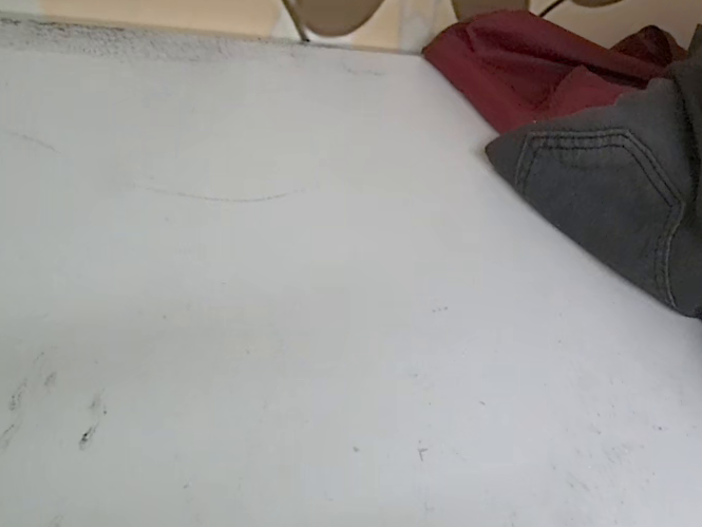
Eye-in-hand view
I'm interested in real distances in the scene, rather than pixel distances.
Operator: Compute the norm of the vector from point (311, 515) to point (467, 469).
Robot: That's roughly 0.068 m.
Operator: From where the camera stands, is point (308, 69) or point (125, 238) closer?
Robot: Point (125, 238), I think.
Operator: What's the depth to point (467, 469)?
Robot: 0.319 m or so.
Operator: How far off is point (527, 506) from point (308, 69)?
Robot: ~0.320 m
